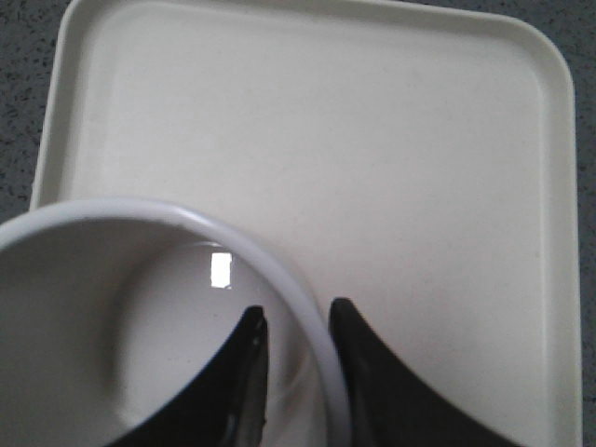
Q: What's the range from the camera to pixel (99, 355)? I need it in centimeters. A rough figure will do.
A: Somewhere near 16 cm.
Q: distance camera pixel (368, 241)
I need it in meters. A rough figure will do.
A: 0.20 m, roughly.
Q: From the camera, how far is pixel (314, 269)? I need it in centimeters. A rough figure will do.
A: Estimated at 19 cm.
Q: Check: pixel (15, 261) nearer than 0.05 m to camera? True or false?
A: false
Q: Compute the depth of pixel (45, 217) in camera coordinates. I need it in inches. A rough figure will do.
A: I'd say 4 in.
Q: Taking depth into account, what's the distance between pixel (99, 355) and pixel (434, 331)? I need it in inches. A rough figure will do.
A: Just about 5 in.
